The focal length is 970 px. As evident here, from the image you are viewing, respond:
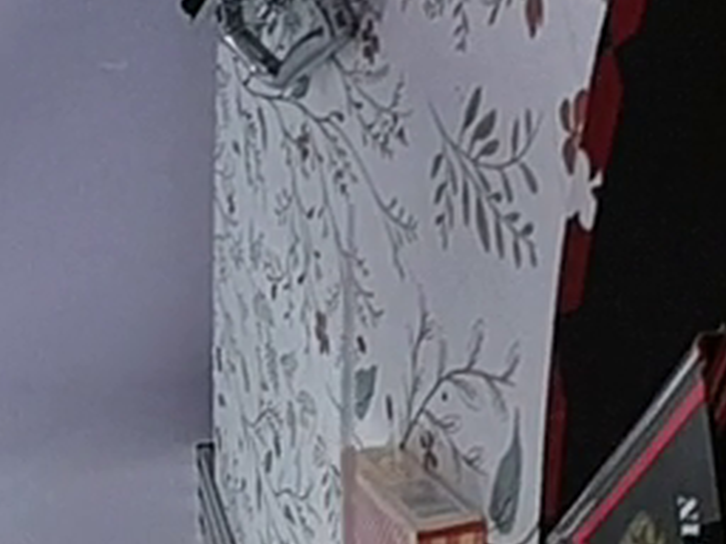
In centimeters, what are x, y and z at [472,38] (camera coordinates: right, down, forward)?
(2.7, -5.7, 23.1)

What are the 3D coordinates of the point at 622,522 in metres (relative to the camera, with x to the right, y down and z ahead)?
(0.045, 0.044, 0.162)

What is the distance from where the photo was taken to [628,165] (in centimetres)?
16.8

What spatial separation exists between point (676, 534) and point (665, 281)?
43mm

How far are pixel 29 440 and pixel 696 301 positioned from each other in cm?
64.4

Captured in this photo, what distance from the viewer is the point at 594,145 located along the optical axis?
0.18 m

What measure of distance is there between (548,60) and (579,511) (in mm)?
92

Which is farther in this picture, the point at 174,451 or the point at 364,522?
the point at 174,451

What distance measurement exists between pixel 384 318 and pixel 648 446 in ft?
0.53

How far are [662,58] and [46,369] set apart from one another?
0.61m

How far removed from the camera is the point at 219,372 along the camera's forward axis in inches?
24.14

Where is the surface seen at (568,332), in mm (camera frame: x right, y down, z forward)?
(42, 13, 193)

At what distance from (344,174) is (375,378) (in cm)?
7.3

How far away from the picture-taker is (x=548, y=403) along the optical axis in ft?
0.67

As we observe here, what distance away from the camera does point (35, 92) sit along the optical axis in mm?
593

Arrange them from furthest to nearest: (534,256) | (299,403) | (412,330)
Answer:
1. (299,403)
2. (412,330)
3. (534,256)

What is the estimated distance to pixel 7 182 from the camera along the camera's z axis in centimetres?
61.3

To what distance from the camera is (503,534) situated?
0.773 ft

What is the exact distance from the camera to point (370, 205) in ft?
1.04

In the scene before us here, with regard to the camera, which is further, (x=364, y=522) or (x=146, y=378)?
(x=146, y=378)

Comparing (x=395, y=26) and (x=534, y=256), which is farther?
(x=395, y=26)

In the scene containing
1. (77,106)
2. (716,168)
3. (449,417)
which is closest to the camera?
(716,168)

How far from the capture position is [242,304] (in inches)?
21.07
